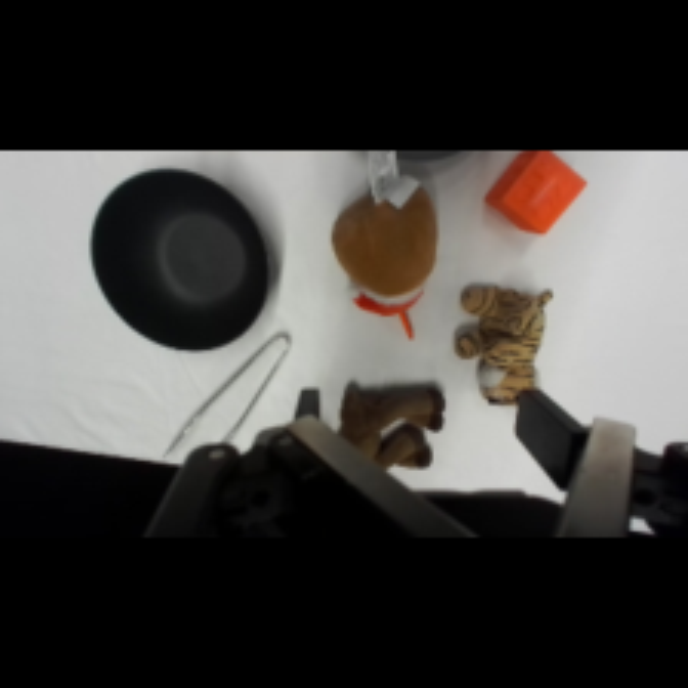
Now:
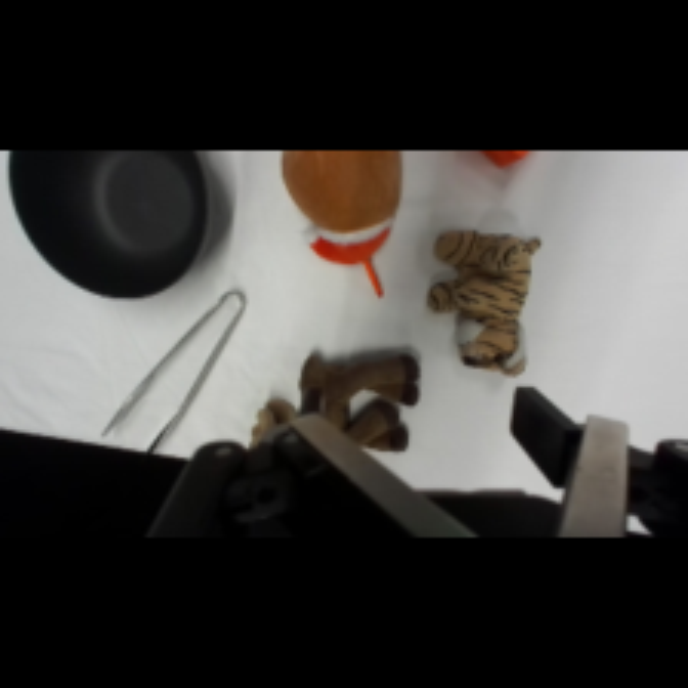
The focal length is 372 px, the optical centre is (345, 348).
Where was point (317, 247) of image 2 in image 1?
[359, 301]
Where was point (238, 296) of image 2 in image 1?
[284, 338]
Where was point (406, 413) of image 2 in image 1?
[431, 436]
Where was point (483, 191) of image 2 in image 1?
[506, 252]
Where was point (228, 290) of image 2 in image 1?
[276, 333]
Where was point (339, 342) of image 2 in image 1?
[373, 376]
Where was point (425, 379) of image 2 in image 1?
[449, 409]
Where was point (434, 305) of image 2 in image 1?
[461, 354]
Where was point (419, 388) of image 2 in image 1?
[444, 417]
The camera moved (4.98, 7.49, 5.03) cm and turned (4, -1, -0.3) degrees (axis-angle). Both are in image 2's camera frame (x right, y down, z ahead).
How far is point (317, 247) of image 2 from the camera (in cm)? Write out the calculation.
Same point in image 1: (359, 301)
Lens distortion: small
Corrected for the turn = (359, 301) rotated by (-4, 1, 0.3) degrees = (366, 327)
Disparity in y = 327 - 247 = 80 px
Pixels from centre = 327 - 348 = -21 px
Depth = (focal length * move down - pixels from centre * move ahead) / disparity = (372 * 7.49 - (-21) * 5.03) / 80 = (2786.28 - (-105.63)) / 80 = 2891.91 / 80 = 36.1 cm
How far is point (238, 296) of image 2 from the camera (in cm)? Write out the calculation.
Same point in image 1: (284, 338)
Lens distortion: small
Corrected for the turn = (284, 338) rotated by (-4, 1, 0.3) degrees = (291, 364)
Disparity in y = 364 - 296 = 68 px
Pixels from centre = 364 - 348 = 16 px
Depth = (focal length * move down - pixels from centre * move ahead) / disparity = (372 * 7.49 - 16 * 5.03) / 68 = (2786.28 - 80.48) / 68 = 2705.8 / 68 = 39.8 cm
